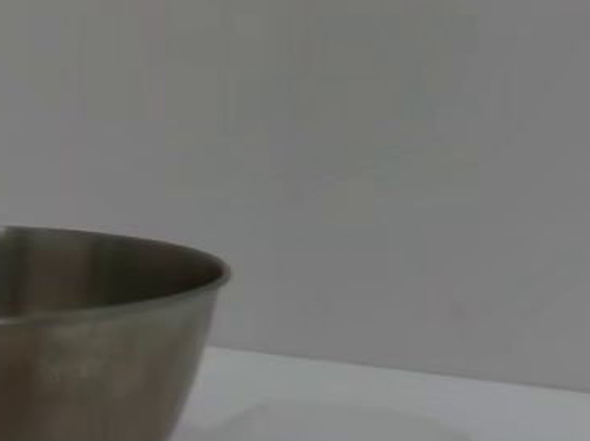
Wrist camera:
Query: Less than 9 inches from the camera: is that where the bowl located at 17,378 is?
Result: no
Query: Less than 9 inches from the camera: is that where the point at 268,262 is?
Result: no
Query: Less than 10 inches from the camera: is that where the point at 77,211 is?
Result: no
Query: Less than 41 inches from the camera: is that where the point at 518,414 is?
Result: yes
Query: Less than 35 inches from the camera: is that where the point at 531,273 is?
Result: yes
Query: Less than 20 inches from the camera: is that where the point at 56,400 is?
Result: yes
